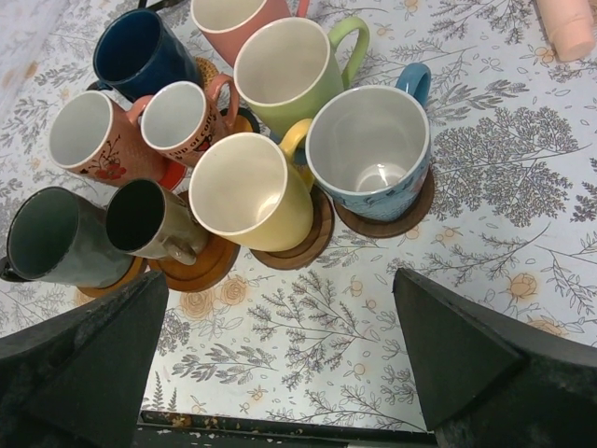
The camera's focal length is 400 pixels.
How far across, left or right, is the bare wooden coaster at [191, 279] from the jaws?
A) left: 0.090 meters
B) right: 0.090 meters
A) left: 0.090 meters

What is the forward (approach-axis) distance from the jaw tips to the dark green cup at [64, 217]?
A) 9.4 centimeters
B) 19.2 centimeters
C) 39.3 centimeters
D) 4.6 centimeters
B) 19.2 centimeters

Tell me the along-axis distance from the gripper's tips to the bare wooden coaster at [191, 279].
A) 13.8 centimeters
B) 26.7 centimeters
A) 13.8 centimeters

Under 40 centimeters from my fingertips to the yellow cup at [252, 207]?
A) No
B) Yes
B) Yes

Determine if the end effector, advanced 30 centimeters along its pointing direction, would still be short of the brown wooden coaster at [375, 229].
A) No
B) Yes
A) No

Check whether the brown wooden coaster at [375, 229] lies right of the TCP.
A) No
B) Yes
B) Yes

